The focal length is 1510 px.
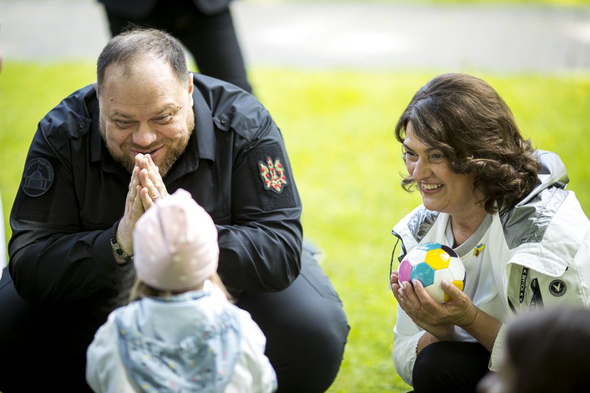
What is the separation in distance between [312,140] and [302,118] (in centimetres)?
86

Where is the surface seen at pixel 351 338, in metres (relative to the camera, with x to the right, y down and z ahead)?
(0.30, 0.76, 8.10)

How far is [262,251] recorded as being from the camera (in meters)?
6.02

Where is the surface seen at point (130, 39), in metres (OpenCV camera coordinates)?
(-0.65, -0.62, 5.98)

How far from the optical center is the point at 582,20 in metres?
19.3

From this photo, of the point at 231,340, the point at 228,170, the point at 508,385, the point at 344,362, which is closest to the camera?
the point at 508,385

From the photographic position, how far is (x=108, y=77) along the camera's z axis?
5.82m

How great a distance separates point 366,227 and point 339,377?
346 cm

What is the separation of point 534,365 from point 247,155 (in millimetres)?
3089

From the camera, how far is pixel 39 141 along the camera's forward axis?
6.31 meters

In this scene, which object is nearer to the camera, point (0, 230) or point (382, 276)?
point (0, 230)

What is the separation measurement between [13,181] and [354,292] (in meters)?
3.79

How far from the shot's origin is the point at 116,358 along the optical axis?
416 cm

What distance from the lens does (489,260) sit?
5617mm

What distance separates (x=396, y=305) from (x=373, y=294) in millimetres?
263

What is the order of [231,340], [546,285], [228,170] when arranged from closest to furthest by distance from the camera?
1. [231,340]
2. [546,285]
3. [228,170]

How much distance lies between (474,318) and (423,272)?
24cm

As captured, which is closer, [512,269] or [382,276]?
[512,269]

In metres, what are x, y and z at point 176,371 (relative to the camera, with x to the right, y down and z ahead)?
(-0.33, 0.48, 4.18)

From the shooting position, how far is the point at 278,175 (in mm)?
6363

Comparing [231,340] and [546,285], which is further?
[546,285]

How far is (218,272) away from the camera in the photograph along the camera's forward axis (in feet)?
19.8

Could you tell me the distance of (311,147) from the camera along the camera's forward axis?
13258mm
